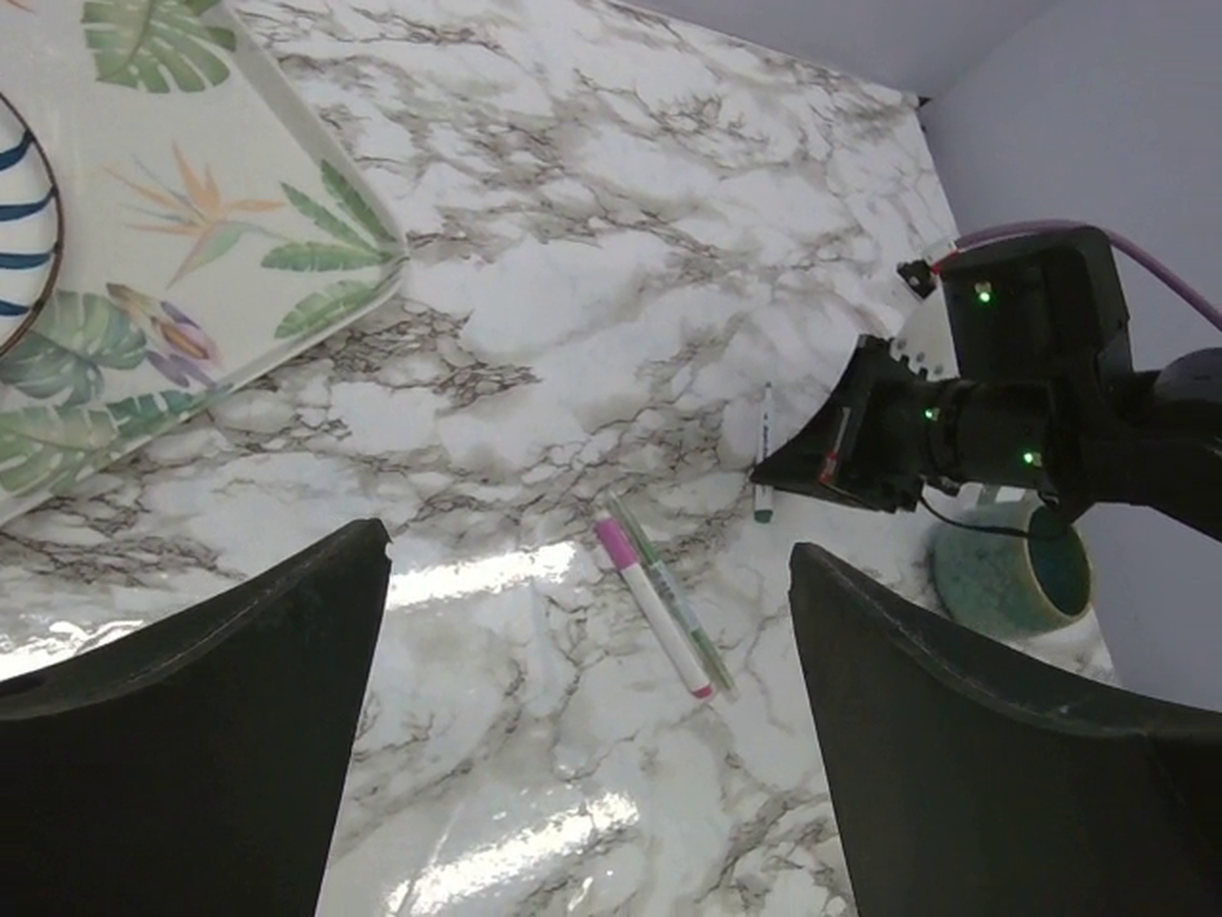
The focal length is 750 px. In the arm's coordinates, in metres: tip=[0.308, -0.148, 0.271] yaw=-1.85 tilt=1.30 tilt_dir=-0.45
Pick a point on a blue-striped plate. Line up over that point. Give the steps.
Blue-striped plate: pixel (31, 214)
Going straight down, the gripper lands at: (325, 680)
Offset right in the image ≈ -0.155 m
Offset up in the image ≈ 0.184 m
Image right, in the arm's axes = (cos(yaw), sin(yaw)) = (cos(-1.85), sin(-1.85)) = (-0.276, -0.961)
Image up, in the arm's axes = (-sin(yaw), cos(yaw)) = (0.961, -0.276)
Move = offset right * image right + offset up * image up = -0.155 * (-0.276, -0.961) + 0.184 * (0.961, -0.276) = (0.220, 0.098) m
Goal = tip + move = (0.308, -0.148) + (0.220, 0.098) = (0.528, -0.050) m
Length of the move = sqrt(0.220^2 + 0.098^2) = 0.241 m
Lined up before the move (within 0.02 m)? 0.241 >= 0.02, so no
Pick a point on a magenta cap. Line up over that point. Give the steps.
Magenta cap: pixel (608, 530)
Going straight down, the gripper lands at: (325, 680)
Offset right in the image ≈ 0.150 m
Offset up in the image ≈ 0.096 m
Image right, in the arm's axes = (cos(yaw), sin(yaw)) = (cos(-1.85), sin(-1.85)) = (-0.276, -0.961)
Image up, in the arm's axes = (-sin(yaw), cos(yaw)) = (0.961, -0.276)
Move = offset right * image right + offset up * image up = 0.150 * (-0.276, -0.961) + 0.096 * (0.961, -0.276) = (0.051, -0.171) m
Goal = tip + move = (0.308, -0.148) + (0.051, -0.171) = (0.359, -0.319) m
Length of the move = sqrt(0.051^2 + (-0.171)^2) = 0.178 m
Lined up before the move (within 0.02 m)? 0.178 >= 0.02, so no
